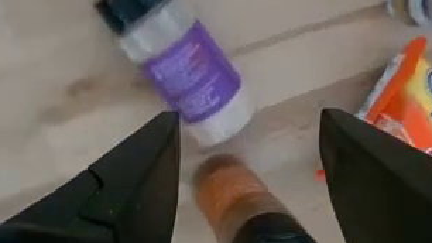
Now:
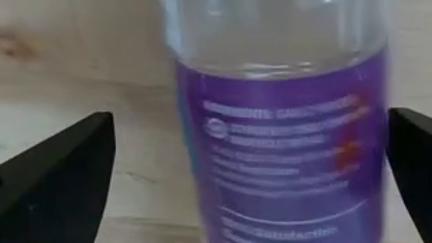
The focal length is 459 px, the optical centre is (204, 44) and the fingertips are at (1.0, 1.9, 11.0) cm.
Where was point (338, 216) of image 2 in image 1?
[211, 81]
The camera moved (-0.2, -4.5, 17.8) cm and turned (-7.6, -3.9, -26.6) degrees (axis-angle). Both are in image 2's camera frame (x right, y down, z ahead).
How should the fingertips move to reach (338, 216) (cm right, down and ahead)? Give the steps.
Same point in image 1: (211, 81)
Lens distortion: small
Without the rotation = (211, 81) rotated by (7.6, 3.9, 26.6) degrees = (238, 29)
Parallax in y = 29 − 216 = -187 px
Pixels from centre = 29 − 44 = -15 px
Depth = (focal length × move down − pixels from centre × move ahead) / parallax = (459 × (-4.5) − (-15) × 17.8) / (-187) = (-2065.5 − (-267)) / (-187) = -1798.5 / (-187) = 9.6 cm
Right of the camera = (x − centre x) × depth / focal length = (338 − 204) × 9.6 / 459 = 2.8 cm
Down from the camera = (y − centre y) × depth / focal length = (216 − 44) × 9.6 / 459 = 3.6 cm
From the fingertips = (right, down, depth) − fingertips = (2.8, 3.6, 9.6) − (1.0, 1.9, 11.0) = (1.8, 1.7, -1.4) cm
Between the fingers? maybe
